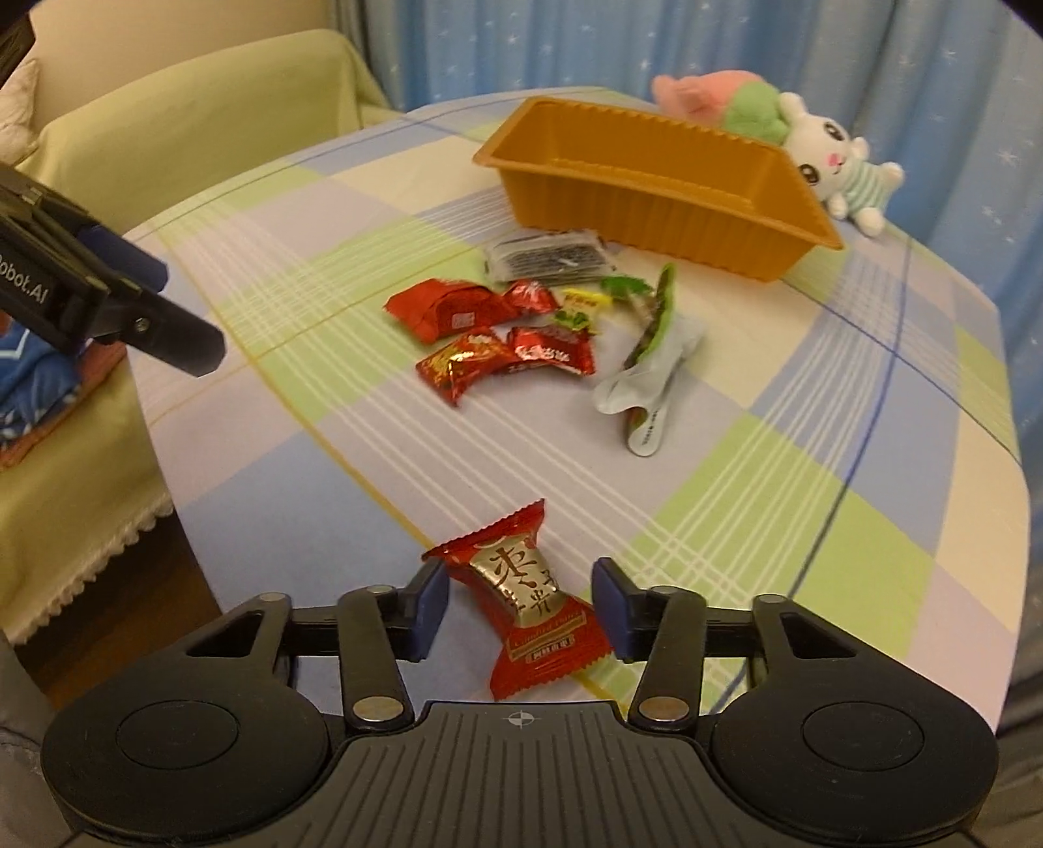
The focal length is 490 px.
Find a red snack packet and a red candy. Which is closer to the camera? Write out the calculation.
Red snack packet: at (552, 634), depth ~ 15.5 cm
Red candy: at (538, 346), depth ~ 25.0 cm
Comparison: 15.5 < 25.0
Closer: red snack packet
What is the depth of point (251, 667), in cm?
6.0
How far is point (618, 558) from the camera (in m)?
0.199
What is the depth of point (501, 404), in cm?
24.5
